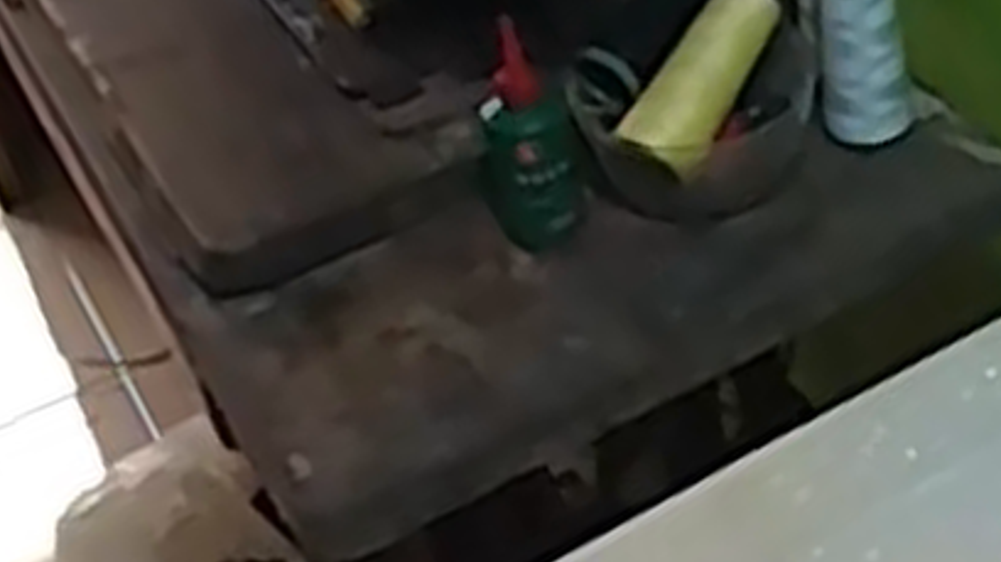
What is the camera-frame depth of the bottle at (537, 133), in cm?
92.3
